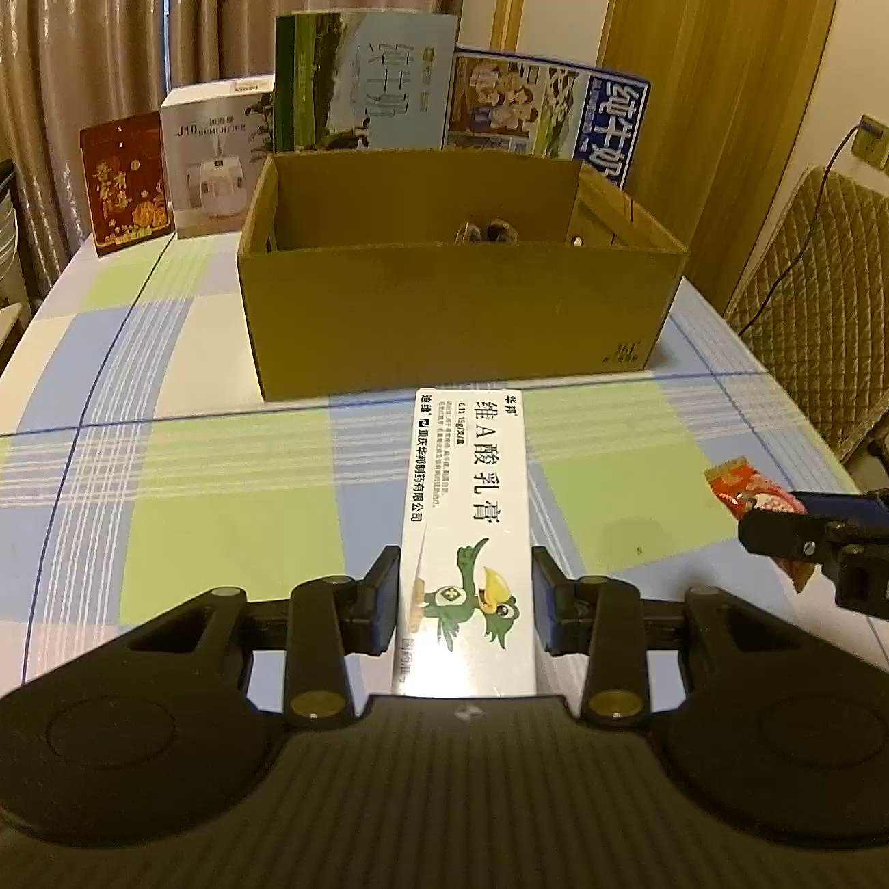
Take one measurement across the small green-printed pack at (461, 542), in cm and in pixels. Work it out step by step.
Actual span ≈ 3.7 cm
Opposite edges: (402, 542), (529, 542)
Apparent span = 529 − 402 = 127 px
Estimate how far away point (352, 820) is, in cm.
4.1
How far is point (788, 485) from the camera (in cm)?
38.7
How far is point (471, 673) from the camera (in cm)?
12.2
